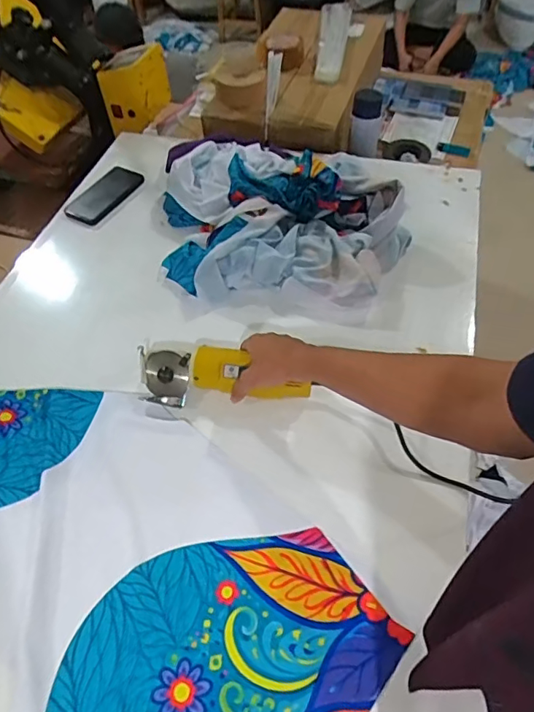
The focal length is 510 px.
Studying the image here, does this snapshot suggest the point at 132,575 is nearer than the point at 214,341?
Yes

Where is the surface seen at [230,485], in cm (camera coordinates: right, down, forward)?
(-4.6, 16.7, 65.7)

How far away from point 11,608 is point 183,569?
7.85 inches

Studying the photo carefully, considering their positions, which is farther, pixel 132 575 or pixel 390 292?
pixel 390 292

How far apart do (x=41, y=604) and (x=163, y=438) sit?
237 millimetres

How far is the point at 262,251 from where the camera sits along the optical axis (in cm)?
83.1

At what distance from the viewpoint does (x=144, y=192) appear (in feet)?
3.413

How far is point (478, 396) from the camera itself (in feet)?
1.454

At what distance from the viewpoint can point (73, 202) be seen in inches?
40.34

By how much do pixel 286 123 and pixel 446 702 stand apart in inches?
42.31

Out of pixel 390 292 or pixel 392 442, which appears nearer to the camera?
pixel 392 442

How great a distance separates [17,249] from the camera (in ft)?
3.670

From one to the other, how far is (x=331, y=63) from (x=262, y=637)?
1.210m

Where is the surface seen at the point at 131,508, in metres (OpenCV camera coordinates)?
(-0.174, 0.196, 0.656)

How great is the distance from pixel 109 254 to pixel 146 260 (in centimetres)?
8.1

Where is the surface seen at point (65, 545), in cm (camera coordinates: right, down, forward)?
(-24.9, 23.4, 62.9)

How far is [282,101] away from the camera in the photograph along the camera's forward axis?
46.62 inches

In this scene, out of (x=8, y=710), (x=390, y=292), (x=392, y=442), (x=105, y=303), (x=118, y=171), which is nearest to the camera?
(x=8, y=710)

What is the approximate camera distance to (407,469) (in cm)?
65.6

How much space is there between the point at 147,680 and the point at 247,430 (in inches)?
11.94

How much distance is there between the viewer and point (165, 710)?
0.513 m

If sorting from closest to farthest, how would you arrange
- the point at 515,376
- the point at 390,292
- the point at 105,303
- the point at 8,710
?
the point at 515,376 < the point at 8,710 < the point at 390,292 < the point at 105,303

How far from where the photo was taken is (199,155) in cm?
94.7
